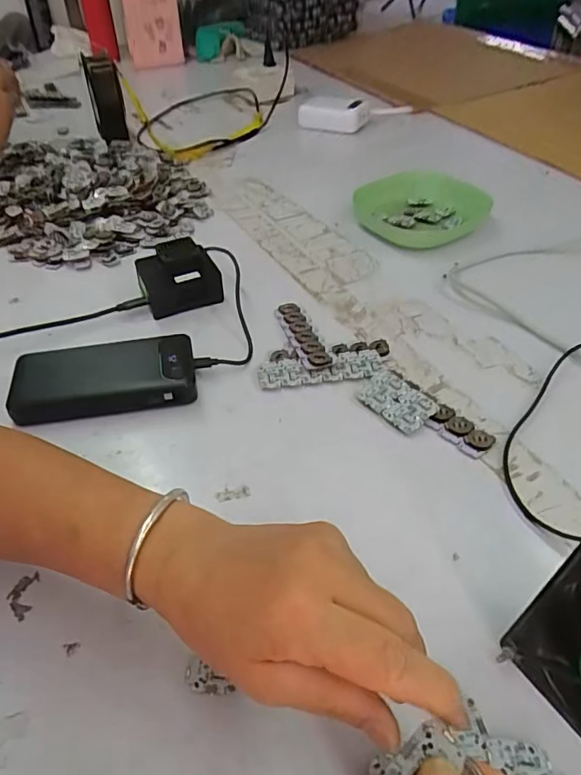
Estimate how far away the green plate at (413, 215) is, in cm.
62.6
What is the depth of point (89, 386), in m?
0.438
